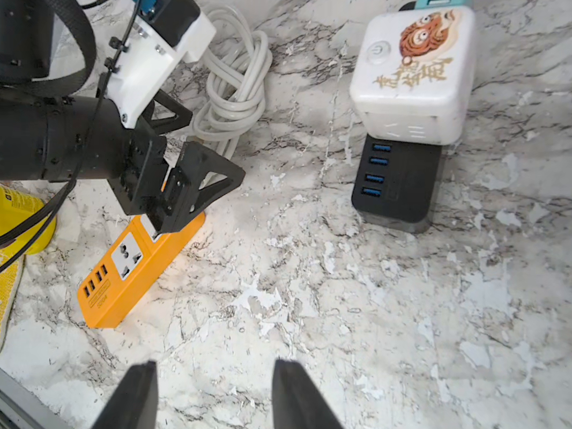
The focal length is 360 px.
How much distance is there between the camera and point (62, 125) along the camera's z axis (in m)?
0.185

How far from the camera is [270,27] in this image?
0.380 meters

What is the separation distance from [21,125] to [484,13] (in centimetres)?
33.8

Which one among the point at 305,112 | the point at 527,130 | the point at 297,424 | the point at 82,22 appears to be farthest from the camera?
the point at 305,112

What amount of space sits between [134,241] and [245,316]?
12.9 cm

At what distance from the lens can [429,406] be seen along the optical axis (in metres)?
0.266

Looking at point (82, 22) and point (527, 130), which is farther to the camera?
point (527, 130)

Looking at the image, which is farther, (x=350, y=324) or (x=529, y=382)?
(x=350, y=324)

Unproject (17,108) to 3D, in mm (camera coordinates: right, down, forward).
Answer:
(-146, -54, 167)

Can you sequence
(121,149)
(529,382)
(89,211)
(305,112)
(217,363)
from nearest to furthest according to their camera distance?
(121,149) < (529,382) < (217,363) < (305,112) < (89,211)

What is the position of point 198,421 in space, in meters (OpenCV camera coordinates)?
(-0.078, 0.165, 0.315)

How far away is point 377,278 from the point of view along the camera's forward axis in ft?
0.959

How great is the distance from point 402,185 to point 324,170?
0.074 m

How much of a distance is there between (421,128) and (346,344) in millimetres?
151

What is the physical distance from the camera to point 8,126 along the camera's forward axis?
0.533ft

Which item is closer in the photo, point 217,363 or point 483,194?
point 483,194

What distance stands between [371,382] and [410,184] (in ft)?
0.426

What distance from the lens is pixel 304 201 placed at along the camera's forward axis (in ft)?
1.065

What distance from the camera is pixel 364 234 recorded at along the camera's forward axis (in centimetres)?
30.2

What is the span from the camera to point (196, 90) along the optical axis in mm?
399

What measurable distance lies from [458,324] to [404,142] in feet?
0.380

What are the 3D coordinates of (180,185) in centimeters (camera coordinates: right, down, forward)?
(-7.2, -1.9, 23.5)

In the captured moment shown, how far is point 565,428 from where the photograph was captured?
24.5 cm
